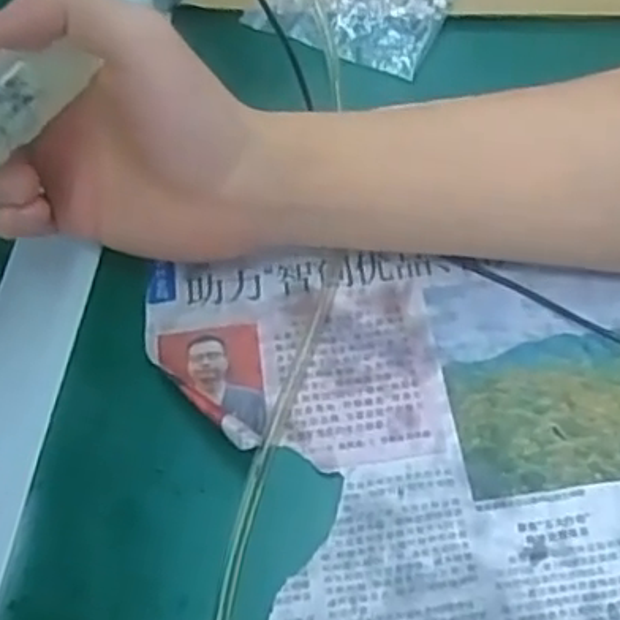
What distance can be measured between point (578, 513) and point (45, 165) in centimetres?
24.7

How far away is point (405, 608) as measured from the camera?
1.028 feet

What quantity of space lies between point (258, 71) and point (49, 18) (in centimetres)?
16.5

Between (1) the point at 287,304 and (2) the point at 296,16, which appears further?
(2) the point at 296,16

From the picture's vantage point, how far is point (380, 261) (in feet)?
1.285

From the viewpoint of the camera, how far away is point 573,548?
0.321 m

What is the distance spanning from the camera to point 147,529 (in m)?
0.334

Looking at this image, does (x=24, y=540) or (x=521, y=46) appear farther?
(x=521, y=46)

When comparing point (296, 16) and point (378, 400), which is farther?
point (296, 16)

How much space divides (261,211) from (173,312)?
0.195 ft

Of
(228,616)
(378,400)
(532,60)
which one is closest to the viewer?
(228,616)

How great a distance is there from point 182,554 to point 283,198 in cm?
13.4

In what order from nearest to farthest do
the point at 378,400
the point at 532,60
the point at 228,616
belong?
the point at 228,616
the point at 378,400
the point at 532,60

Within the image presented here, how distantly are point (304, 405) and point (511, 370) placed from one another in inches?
3.18

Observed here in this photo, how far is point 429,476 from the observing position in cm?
34.0

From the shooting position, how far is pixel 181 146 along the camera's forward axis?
0.345 m

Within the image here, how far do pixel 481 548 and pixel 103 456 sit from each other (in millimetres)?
140

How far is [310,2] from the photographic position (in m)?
0.475

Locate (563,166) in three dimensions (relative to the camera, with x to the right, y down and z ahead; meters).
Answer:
(0.096, -0.054, 0.351)

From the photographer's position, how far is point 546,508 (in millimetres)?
329

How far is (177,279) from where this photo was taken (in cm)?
39.2

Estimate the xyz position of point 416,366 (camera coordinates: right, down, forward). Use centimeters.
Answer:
(4.2, 2.2, 36.4)

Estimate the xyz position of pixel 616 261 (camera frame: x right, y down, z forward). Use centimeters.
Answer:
(12.1, -1.9, 36.7)
